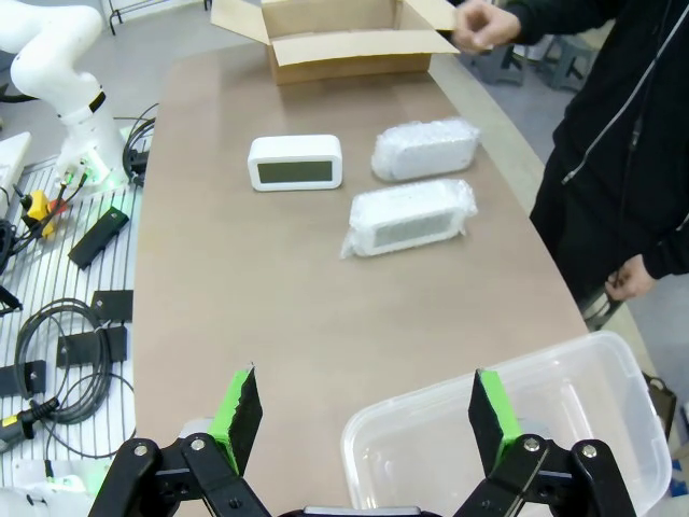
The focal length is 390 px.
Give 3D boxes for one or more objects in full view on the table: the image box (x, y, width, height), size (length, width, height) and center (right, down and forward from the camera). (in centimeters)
- bubble wrapped white box: [341, 179, 136, 79]; [17.0, 5.3, 8.1]; [7.9, -4.8, 50.5] cm
- white digital clock: [248, 135, 94, 57]; [13.1, 4.8, 7.1]; [-7.2, -13.6, 56.6] cm

